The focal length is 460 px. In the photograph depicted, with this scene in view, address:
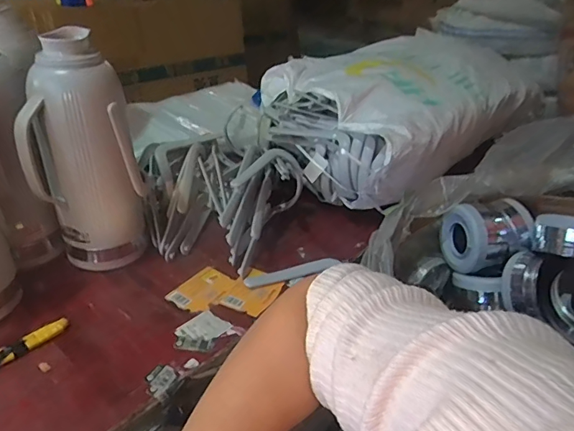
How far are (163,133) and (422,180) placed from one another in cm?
66.2

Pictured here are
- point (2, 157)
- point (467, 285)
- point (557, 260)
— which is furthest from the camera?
point (467, 285)

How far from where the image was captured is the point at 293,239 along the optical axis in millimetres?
866

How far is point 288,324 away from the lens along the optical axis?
14.91 inches

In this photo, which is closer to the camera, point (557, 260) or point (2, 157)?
point (2, 157)

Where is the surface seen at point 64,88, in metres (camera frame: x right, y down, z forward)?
(-0.298, -0.170, 0.614)

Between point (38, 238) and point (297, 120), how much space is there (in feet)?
1.69

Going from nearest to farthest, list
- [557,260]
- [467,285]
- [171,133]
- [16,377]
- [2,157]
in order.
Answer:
[16,377]
[2,157]
[557,260]
[467,285]
[171,133]

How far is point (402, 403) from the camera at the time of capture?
0.25 m

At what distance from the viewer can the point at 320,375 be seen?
338 millimetres

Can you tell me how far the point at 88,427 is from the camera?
0.52 m

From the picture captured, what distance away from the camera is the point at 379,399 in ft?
0.86

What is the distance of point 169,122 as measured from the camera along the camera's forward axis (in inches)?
48.80

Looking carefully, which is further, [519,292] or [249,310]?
[519,292]

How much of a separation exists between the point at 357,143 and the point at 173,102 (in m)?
0.72

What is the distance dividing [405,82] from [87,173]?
644 mm

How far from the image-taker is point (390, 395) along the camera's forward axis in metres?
0.27

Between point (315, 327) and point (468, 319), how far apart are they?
0.425ft

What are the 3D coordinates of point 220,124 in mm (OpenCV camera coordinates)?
(-196, -270, 1346)

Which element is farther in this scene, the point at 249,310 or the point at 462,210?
the point at 462,210

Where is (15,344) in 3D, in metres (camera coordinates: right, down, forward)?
(-0.359, 0.170, 0.605)

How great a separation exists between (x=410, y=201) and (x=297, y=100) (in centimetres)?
29.9

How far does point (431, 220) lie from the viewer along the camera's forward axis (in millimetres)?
907
